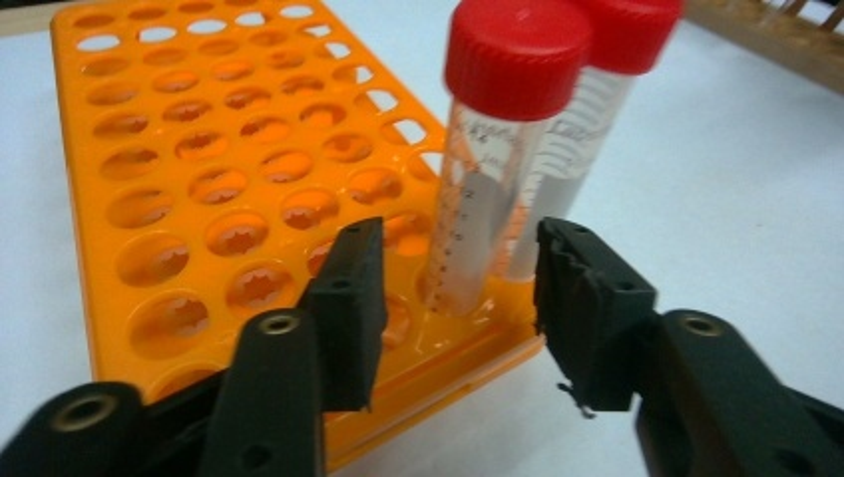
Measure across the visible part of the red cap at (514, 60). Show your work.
Actual size ≈ 1.9 cm
Edges: (446, 60), (584, 60)
Apparent size = 584 − 446 = 138 px
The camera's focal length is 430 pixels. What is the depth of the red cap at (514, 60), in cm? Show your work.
Distance from the camera = focal length × actual size / apparent size = 430 × 1.9 / 138 = 5.9 cm
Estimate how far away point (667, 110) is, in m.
0.279
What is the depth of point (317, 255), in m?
0.124
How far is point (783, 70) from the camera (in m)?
0.329
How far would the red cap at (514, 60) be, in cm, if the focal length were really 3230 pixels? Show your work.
Distance from the camera = focal length × actual size / apparent size = 3230 × 1.9 / 138 = 44.5 cm
